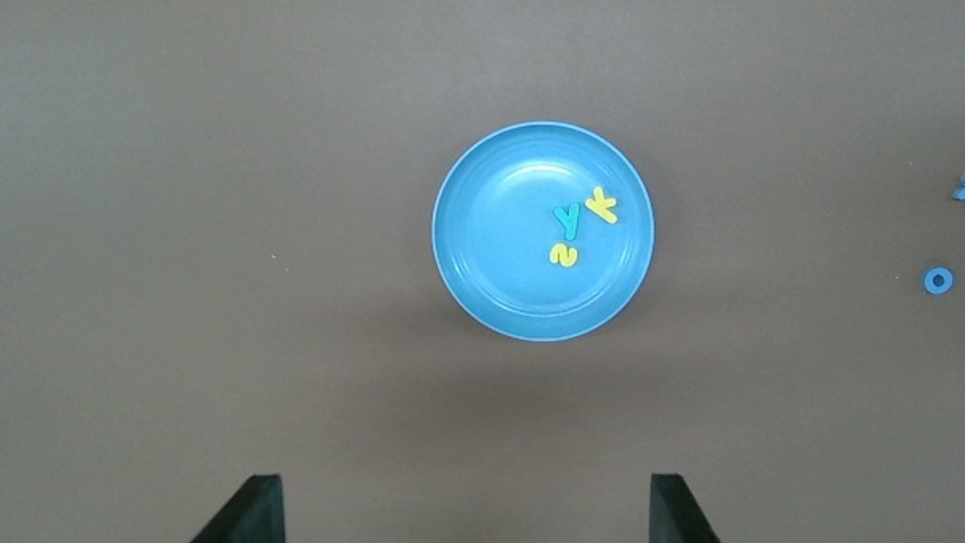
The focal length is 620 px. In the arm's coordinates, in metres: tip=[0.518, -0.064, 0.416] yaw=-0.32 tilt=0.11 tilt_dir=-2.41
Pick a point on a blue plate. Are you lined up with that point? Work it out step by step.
Blue plate: pixel (541, 255)
Spot straight below the gripper: (522, 237)
Gap right in the picture ≈ 0.016 m
Gap up in the picture ≈ -0.017 m
Picture right, in the arm's axes = (cos(yaw), sin(yaw)) = (cos(-0.32), sin(-0.32)) = (0.949, -0.315)
Picture up, in the arm's axes = (-sin(yaw), cos(yaw)) = (0.315, 0.949)
Move = gap right · picture right + gap up · picture up = 0.016 · (0.949, -0.315) + (-0.017) · (0.315, 0.949) = (0.010, -0.021) m
Goal = tip + move = (0.518, -0.064) + (0.010, -0.021) = (0.528, -0.085) m
Length of the move = √(0.010² + (-0.021)²) = 0.023 m
Lined up (within 0.02 m)? 0.023 ≥ 0.02, so no
